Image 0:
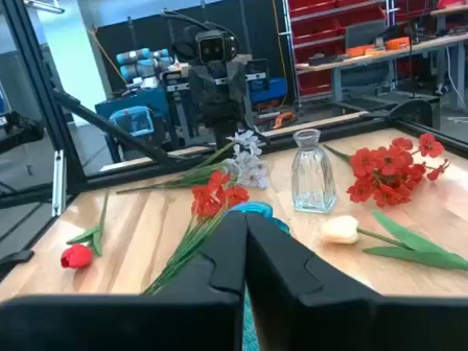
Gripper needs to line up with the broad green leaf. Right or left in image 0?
right

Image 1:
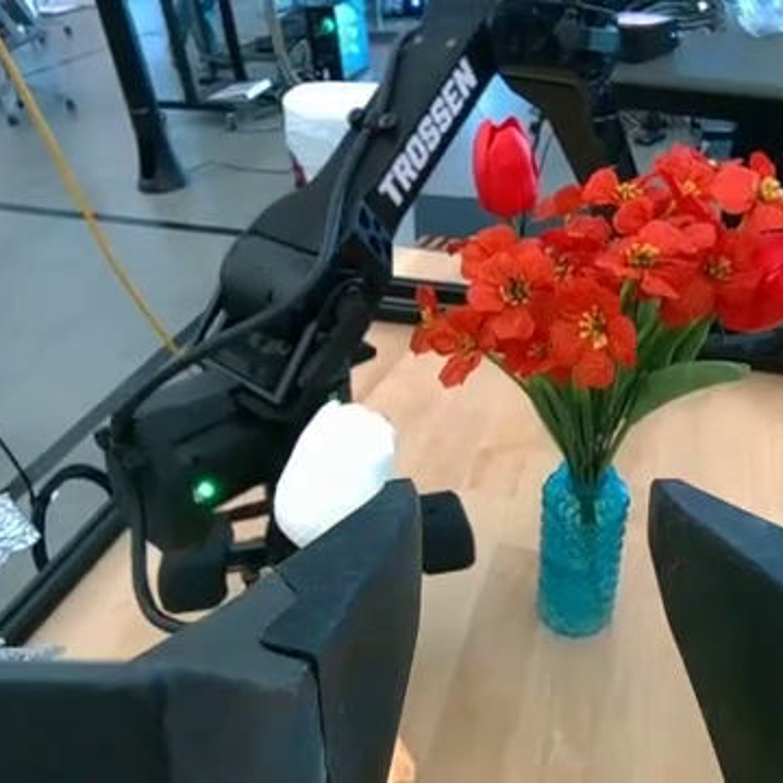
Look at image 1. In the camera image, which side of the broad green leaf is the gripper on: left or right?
left

